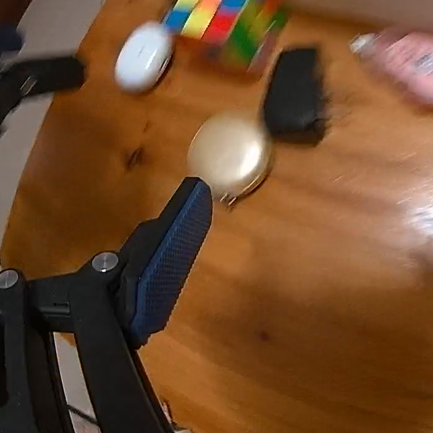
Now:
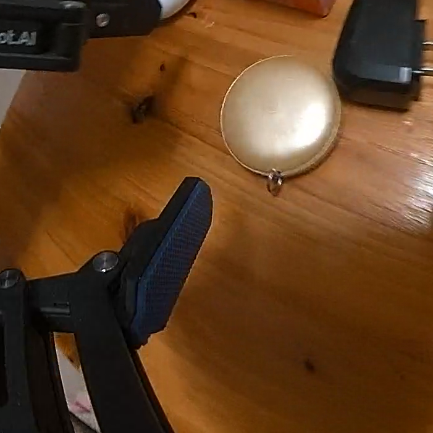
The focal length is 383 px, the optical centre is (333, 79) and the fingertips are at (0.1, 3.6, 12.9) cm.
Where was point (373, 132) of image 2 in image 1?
[294, 162]
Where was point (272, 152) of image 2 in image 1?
[223, 181]
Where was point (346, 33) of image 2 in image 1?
[269, 93]
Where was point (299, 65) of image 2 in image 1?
[238, 118]
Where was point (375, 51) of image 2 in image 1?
[287, 105]
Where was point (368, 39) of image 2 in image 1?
[282, 98]
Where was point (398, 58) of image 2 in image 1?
[303, 109]
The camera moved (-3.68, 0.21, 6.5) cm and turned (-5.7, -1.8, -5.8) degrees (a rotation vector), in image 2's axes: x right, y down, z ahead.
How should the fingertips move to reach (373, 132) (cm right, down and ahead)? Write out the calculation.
Match in image 1: (294, 162)
Lens distortion: small
With the camera's turn undone = (294, 162) rotated by (5.7, 1.8, 5.8) degrees = (301, 119)
Parallax in x = 301 - 373 = -72 px
Pixels from centre = 301 - 333 = -32 px
Depth = (focal length * move right - pixels from centre * move ahead) / parallax = (383 * (-3.68) - (-32) * 6.5) / (-72) = (-1409.44 - (-208)) / (-72) = -1201.44 / (-72) = 16.7 cm
Right of the camera = (x - centre x) * depth / focal length = (373 - 333) * 16.7 / 383 = 1.7 cm
Down from the camera = (y - centre y) * depth / focal length = (132 - 79) * 16.7 / 383 = 2.3 cm
From the fingertips = (right, down, depth) - fingertips = (1.7, 2.3, 16.7) - (0.1, 3.6, 12.9) = (1.6, -1.3, 3.8) cm
Between the fingers? no
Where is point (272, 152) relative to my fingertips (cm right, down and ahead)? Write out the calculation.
Match in image 1: (223, 181)
Lens distortion: too large to triangulate
Estimated depth: about 15.1 cm
Right of the camera = (x - centre x) * depth / focal length = (272 - 333) * 15.1 / 383 = -2.4 cm
Down from the camera = (y - centre y) * depth / focal length = (152 - 79) * 15.1 / 383 = 2.9 cm
From the fingertips = (right, down, depth) - fingertips = (-2.4, 2.9, 15.1) - (0.1, 3.6, 12.9) = (-2.5, -0.7, 2.2) cm
Between the fingers? no
